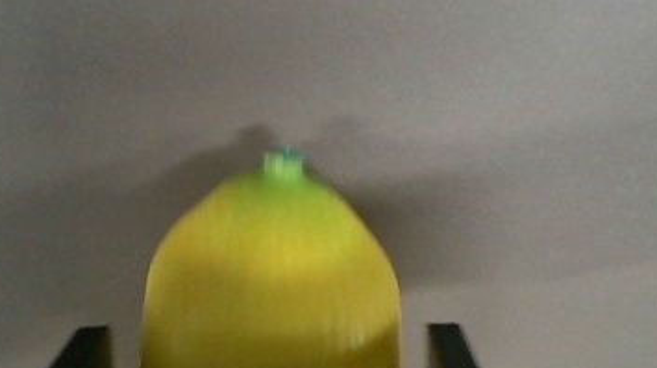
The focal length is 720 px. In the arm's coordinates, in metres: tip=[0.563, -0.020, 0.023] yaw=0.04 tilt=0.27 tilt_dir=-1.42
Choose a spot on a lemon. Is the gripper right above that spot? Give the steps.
Lemon: at (269, 352)
Spot straight below the gripper: (270, 348)
Error right in the image ≈ 0.001 m
Error up in the image ≈ 0.025 m
Image right, in the arm's axes = (cos(yaw), sin(yaw)) = (cos(0.04), sin(0.04)) = (0.999, 0.040)
Image up, in the arm's axes = (-sin(yaw), cos(yaw)) = (-0.040, 0.999)
Move = error right · image right + error up · image up = 0.001 · (0.999, 0.040) + 0.025 · (-0.040, 0.999) = (0.000, 0.025) m
Goal = tip + move = (0.563, -0.020) + (0.000, 0.025) = (0.563, 0.005) m
Length of the move = √(0.000² + 0.025²) = 0.025 m
Lined up (within 0.02 m)? 0.025 ≥ 0.02, so no
